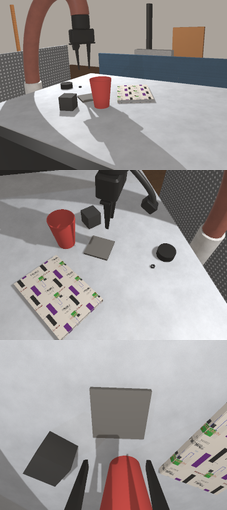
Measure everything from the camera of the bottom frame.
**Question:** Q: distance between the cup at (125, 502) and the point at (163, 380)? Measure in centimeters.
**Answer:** ~16.5 cm

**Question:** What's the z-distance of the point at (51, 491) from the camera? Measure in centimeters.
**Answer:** ~35.4 cm

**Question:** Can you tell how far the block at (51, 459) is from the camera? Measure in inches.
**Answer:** ~8.8 in

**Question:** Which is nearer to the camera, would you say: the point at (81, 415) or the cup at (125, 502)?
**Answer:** the cup at (125, 502)

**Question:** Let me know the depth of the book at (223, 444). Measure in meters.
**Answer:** ~0.244 m

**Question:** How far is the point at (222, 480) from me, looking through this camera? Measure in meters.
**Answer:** ~0.295 m

